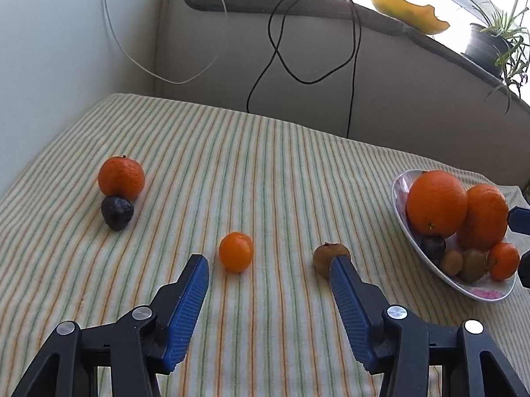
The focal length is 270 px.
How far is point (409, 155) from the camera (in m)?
0.369
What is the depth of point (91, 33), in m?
0.239
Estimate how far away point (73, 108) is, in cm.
25.4
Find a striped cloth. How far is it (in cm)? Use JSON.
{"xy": [271, 388], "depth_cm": 12.1}
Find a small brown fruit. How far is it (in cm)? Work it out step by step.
Location: (323, 256)
Edges: (315, 270), (342, 245)
Span in pixels = sqrt((342 - 315)^2 + (270 - 245)^2) = 37 px
Physical span ≈ 2.6 cm
Distance from the camera = focal length * physical span / span in pixels = 270 * 2.6 / 37 = 19.0 cm
